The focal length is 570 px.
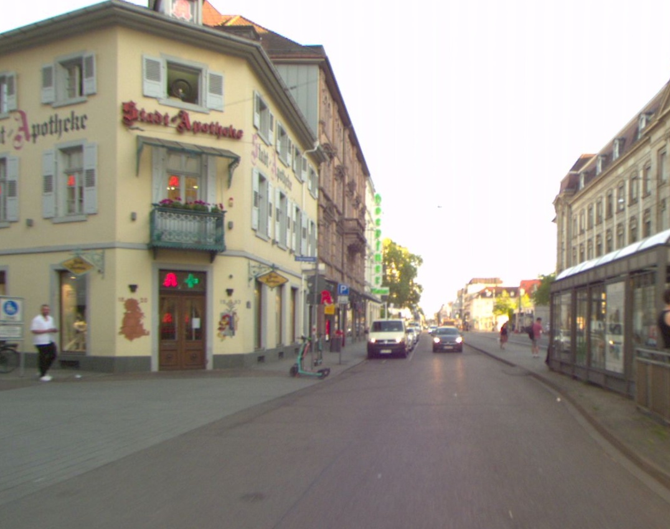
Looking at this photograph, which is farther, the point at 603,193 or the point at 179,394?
the point at 603,193

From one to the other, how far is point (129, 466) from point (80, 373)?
1186 cm

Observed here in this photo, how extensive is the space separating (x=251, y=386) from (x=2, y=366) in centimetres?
730

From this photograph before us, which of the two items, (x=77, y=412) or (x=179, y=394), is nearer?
(x=77, y=412)

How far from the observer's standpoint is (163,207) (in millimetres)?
16967

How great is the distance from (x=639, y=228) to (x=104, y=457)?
161ft

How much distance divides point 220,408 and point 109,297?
7523 millimetres

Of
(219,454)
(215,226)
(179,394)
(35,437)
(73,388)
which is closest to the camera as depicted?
(219,454)

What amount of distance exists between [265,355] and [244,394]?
7.12 m

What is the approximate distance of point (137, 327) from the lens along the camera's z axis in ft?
57.3

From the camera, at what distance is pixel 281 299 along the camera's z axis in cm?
2415

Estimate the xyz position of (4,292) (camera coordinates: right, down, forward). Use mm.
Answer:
(-10149, 1034, 19809)

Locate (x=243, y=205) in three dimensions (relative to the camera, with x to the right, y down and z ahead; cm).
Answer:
(-271, -178, 1907)

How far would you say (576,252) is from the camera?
218 ft

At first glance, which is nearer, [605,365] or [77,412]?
[605,365]

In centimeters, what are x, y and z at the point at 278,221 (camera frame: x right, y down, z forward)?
(-194, -157, 2282)

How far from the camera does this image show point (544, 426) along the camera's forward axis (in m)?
8.53

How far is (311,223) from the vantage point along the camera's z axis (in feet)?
95.4

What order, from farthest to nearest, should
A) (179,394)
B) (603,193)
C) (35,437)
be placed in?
(603,193), (179,394), (35,437)

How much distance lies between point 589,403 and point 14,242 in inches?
705

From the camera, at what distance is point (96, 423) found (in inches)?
388

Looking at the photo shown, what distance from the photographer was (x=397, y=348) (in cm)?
2635

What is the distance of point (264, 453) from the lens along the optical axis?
7.37 meters
